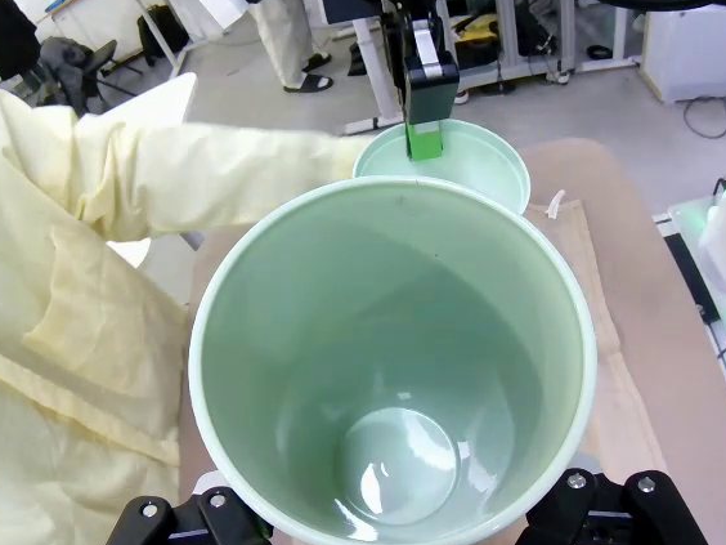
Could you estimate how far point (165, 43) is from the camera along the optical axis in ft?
9.31

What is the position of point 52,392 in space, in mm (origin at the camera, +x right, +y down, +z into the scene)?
(-274, 106, 339)

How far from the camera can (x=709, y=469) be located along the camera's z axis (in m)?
0.33

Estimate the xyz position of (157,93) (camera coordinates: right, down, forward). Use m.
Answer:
(-0.496, -0.429, 0.996)

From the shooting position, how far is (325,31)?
2561 millimetres

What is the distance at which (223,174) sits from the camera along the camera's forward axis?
42.8cm

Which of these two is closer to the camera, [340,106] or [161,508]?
[161,508]

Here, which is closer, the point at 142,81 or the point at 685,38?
the point at 685,38

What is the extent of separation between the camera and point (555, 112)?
1.86 m

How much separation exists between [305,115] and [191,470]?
198.1 cm

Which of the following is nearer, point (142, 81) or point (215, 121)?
point (215, 121)

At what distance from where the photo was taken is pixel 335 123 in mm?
2094

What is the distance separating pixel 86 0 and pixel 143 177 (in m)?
3.42

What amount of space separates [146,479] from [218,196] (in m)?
0.30

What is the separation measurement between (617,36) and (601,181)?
1890mm

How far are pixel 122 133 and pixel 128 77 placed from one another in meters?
3.47

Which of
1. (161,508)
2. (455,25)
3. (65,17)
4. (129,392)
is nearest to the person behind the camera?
(161,508)

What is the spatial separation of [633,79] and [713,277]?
5.896 feet

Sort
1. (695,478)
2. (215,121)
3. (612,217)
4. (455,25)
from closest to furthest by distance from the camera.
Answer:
(695,478)
(612,217)
(455,25)
(215,121)

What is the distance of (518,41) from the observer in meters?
1.79

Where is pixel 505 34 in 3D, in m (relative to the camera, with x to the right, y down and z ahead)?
(0.607, -1.021, 1.762)

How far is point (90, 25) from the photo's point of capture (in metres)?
2.77

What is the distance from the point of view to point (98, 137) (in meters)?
0.40
